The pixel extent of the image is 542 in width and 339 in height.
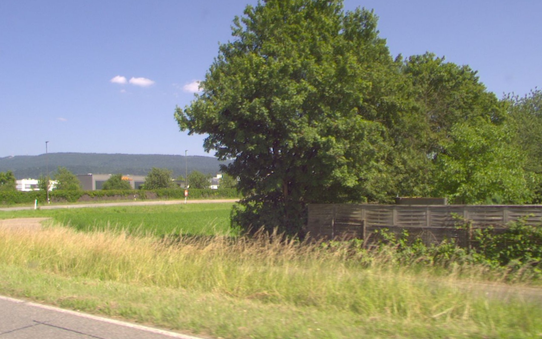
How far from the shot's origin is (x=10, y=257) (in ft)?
34.4

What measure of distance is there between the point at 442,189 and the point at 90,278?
1591 centimetres

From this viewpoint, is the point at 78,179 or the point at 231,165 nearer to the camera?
the point at 231,165

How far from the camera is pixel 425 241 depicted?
13.2m

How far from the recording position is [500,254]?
1197cm

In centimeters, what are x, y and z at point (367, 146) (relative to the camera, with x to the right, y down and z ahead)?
(295, -68, 1315)

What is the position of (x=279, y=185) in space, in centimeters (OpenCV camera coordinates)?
(24, 48, 1298)

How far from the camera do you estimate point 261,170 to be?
1416 cm

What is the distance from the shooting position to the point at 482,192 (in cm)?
1860

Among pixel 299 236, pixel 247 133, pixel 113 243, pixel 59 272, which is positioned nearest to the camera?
pixel 59 272

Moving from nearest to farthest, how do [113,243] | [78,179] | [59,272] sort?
[59,272] → [113,243] → [78,179]

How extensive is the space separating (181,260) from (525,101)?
52.1 meters

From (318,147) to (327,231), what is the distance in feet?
10.5

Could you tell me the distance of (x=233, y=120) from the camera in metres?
13.8

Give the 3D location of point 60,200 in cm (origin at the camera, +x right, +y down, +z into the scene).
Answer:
(-3631, 506, 6965)

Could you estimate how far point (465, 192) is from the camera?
17.7 metres

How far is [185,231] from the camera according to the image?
2423cm

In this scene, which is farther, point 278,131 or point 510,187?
point 510,187

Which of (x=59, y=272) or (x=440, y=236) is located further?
(x=440, y=236)

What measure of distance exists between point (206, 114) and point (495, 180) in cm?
1247

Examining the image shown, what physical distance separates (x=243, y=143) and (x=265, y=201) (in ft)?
11.8

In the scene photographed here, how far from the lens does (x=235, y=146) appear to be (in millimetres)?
13215

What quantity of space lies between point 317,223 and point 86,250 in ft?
25.9
